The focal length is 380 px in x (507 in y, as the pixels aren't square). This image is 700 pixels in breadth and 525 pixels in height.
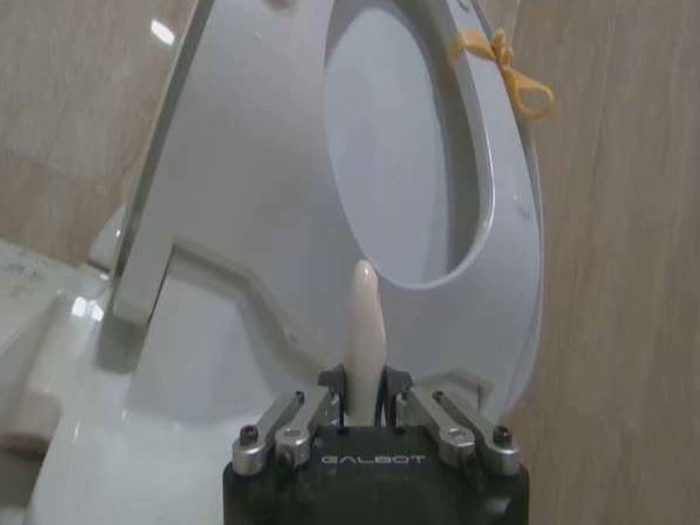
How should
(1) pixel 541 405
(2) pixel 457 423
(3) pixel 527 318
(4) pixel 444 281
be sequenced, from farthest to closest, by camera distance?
(1) pixel 541 405 → (3) pixel 527 318 → (4) pixel 444 281 → (2) pixel 457 423

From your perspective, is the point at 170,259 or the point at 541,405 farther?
the point at 541,405

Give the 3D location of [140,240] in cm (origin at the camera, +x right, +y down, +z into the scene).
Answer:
(-13.6, -1.1, 24.2)

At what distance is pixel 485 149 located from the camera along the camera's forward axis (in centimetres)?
40.5

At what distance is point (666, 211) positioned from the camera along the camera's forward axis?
585mm

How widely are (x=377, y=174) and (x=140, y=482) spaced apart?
11.25 inches

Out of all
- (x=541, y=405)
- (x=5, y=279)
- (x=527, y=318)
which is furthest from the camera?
(x=541, y=405)

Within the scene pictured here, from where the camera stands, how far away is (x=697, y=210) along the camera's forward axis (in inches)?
21.76

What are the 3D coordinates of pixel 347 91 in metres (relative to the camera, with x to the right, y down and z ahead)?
(-0.003, -0.132, 0.390)

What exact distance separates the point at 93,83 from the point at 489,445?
543 millimetres

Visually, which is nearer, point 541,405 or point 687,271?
point 687,271

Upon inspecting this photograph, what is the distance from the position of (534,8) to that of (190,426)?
109.1cm

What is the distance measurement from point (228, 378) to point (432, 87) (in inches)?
13.70

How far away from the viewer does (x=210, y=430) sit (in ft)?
0.880

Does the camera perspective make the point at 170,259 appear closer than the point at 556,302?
Yes

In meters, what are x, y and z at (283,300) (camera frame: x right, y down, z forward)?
(-0.052, 0.022, 0.290)

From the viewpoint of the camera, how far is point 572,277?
680 mm

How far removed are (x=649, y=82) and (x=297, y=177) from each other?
0.721 m

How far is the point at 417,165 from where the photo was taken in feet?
1.409

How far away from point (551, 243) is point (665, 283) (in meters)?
0.199

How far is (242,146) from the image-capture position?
25.9 centimetres

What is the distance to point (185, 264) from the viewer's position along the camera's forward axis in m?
0.261

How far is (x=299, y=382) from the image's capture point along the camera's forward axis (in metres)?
0.319
